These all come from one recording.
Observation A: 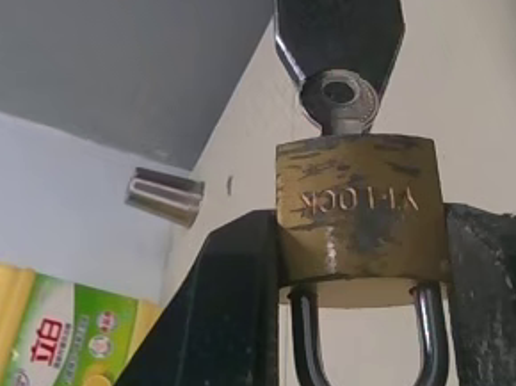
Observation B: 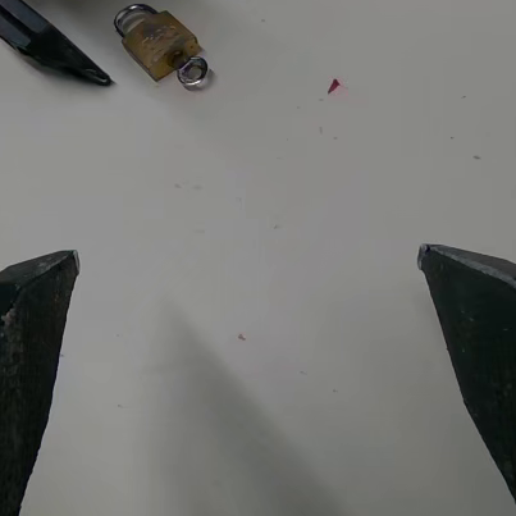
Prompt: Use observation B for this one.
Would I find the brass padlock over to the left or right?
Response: Left

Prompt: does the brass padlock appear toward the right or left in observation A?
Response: Right

